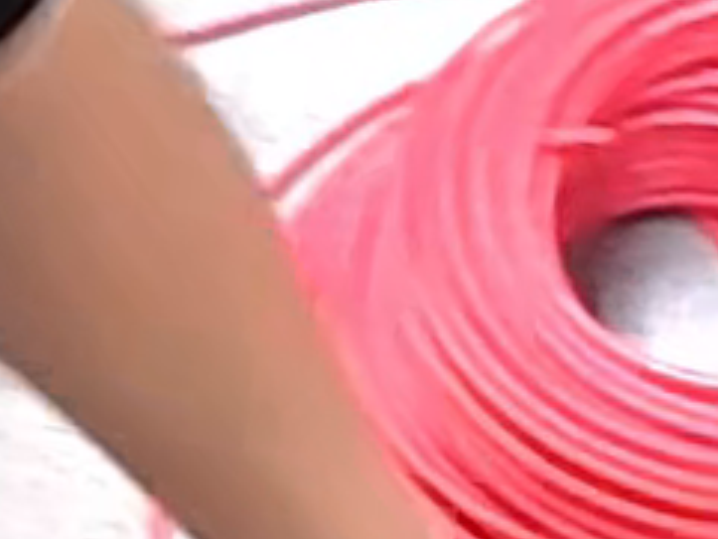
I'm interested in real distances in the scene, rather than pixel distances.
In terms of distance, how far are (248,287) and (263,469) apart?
5.6 cm

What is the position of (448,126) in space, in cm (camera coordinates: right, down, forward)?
(3.2, -5.1, 76.3)

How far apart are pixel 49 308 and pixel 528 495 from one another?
0.986ft

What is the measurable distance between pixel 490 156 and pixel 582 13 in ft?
0.252

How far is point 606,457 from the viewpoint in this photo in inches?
27.54

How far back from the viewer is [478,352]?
0.708m

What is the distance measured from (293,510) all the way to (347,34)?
0.448 metres

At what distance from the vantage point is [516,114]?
0.744 m

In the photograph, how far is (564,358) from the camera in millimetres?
701

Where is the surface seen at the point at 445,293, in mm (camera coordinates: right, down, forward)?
(29, 8, 714)

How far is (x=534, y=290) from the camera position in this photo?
0.707 metres

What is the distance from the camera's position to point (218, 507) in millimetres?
504

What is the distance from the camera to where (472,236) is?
0.720 metres

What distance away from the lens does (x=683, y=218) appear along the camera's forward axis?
83.6 cm

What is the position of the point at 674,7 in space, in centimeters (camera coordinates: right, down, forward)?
(11.3, -9.5, 75.7)

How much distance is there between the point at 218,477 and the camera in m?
0.495
